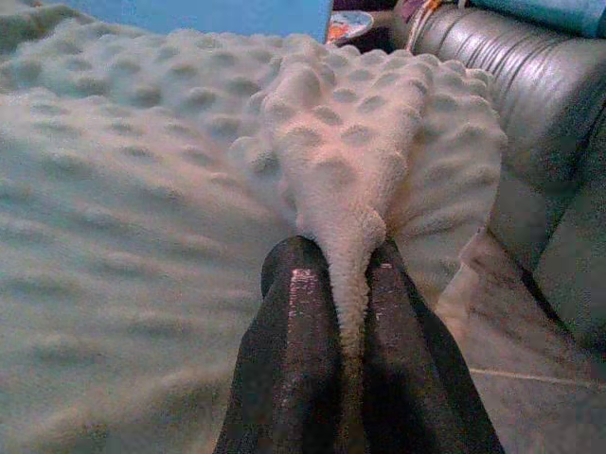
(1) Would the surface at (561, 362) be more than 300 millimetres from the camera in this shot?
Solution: Yes
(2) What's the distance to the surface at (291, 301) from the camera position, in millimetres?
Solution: About 64 millimetres
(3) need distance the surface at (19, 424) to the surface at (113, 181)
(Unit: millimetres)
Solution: About 56 millimetres
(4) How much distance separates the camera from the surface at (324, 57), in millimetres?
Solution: About 158 millimetres
